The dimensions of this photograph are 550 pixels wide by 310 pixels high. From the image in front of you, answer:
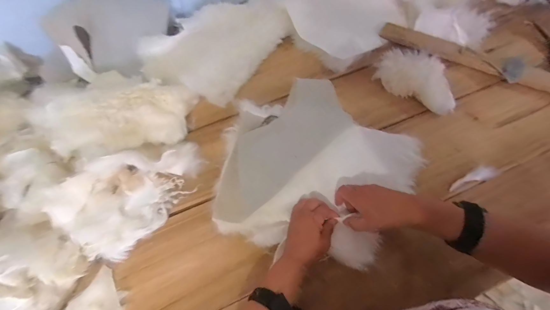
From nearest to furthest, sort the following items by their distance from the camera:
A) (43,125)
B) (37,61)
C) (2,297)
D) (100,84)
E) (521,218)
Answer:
(2,297)
(521,218)
(43,125)
(100,84)
(37,61)

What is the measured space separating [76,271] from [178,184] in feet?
0.728

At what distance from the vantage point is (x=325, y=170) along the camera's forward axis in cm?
48.5

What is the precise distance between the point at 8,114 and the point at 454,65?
1.098 metres

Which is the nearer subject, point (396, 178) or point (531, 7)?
point (396, 178)

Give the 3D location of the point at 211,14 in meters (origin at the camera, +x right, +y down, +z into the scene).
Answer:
(-0.177, -0.391, 0.656)

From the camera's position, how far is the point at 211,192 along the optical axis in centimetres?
49.7

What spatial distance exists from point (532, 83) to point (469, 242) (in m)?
0.520

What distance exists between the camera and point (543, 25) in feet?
2.338

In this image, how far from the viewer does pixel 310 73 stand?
0.647 meters

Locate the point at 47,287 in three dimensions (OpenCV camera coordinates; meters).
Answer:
(-0.393, 0.228, 0.407)

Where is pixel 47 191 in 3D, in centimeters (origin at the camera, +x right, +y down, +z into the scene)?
(-39.7, 6.3, 41.1)

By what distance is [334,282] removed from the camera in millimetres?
417

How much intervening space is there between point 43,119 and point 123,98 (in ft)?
0.582

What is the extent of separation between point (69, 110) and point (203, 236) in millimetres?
395

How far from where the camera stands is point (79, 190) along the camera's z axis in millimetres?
446

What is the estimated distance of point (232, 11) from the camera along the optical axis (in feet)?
2.128

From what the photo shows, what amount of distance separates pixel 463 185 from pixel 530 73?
0.382m

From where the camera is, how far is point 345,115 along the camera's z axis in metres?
0.536

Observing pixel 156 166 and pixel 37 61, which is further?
pixel 37 61

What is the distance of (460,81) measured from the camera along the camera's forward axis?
575 mm

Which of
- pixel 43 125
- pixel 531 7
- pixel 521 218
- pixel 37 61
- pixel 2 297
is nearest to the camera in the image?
pixel 2 297
